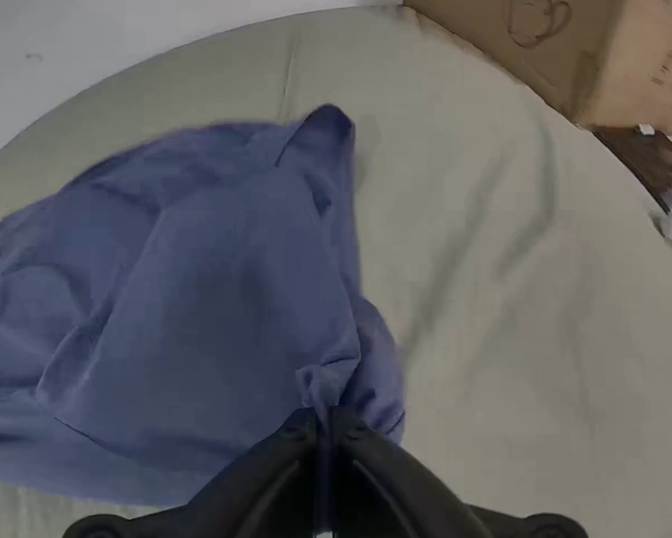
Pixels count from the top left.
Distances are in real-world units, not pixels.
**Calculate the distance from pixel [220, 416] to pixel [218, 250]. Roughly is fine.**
10cm.

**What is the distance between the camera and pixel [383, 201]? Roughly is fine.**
24cm.

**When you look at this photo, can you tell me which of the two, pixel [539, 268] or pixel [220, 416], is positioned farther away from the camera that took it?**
Pixel [539, 268].

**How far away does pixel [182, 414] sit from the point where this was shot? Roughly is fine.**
15cm.

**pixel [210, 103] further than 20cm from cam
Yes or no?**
Yes.

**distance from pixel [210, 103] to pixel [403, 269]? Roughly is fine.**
33cm.

